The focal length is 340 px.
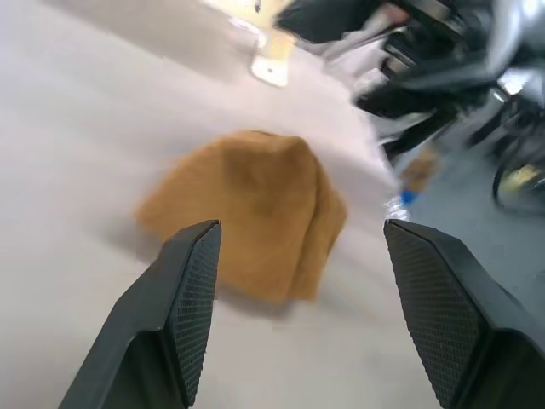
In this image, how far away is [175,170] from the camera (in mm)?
174

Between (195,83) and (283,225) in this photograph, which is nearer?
(283,225)

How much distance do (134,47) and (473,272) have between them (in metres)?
0.328

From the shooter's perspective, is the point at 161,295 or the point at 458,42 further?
the point at 458,42

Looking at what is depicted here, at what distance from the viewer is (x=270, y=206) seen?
191 mm

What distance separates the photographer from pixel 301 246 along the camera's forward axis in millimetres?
178

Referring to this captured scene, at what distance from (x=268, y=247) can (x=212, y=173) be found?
2.04 inches

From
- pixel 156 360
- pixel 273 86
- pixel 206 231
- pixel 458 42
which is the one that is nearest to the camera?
pixel 156 360

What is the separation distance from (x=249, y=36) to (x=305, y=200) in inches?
14.08

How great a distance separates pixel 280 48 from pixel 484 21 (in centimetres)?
30.9

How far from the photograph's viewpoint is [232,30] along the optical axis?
0.466 m

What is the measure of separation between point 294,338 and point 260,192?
8.3cm

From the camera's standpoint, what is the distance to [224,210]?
17.8 cm

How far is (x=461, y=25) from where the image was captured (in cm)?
16.1

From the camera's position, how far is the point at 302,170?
194mm

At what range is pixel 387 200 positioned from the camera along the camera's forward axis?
0.955ft

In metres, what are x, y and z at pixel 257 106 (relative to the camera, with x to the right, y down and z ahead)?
(-0.014, -0.096, 0.322)

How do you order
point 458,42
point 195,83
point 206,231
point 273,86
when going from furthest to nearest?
point 273,86 > point 195,83 > point 458,42 > point 206,231

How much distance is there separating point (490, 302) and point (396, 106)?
130 millimetres

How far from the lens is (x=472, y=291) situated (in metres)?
0.063

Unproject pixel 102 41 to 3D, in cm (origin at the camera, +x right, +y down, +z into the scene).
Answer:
(-14.6, -14.2, 28.6)

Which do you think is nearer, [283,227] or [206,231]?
[206,231]

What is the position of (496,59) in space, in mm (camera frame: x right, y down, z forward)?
(111, -72, 163)
